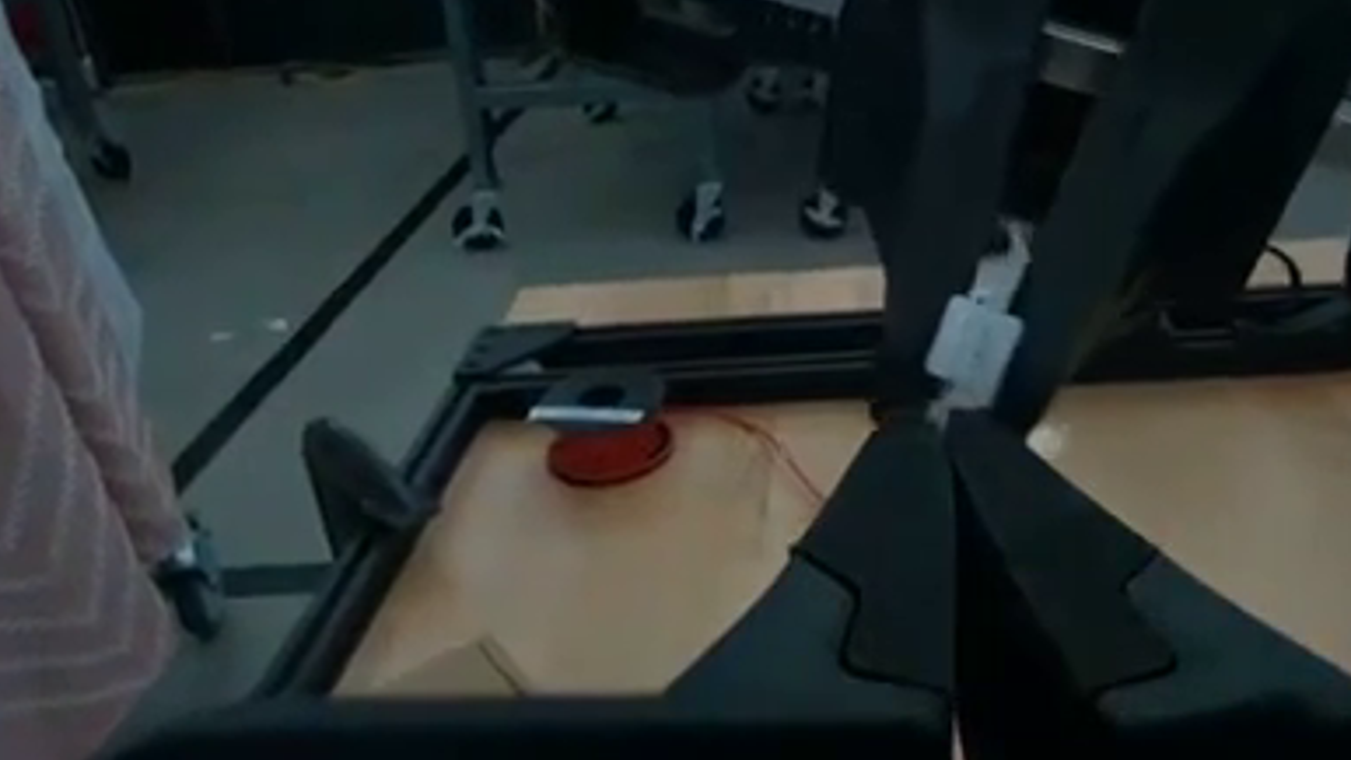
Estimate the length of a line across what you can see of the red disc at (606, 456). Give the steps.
Real size ≈ 6.0 cm
Edges: (551, 465), (669, 447)
Size in pixels = √((669 - 551)² + (465 - 447)²) = 119 px
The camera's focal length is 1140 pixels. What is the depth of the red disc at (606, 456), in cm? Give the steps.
Depth = focal length × real size / size in pixels = 1140 × 6.0 / 119 = 57.5 cm
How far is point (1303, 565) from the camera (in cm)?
48.0
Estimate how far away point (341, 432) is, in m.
0.55
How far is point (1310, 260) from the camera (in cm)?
71.6
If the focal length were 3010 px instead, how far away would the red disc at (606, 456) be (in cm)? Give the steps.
Depth = focal length × real size / size in pixels = 3010 × 6.0 / 119 = 151.8 cm
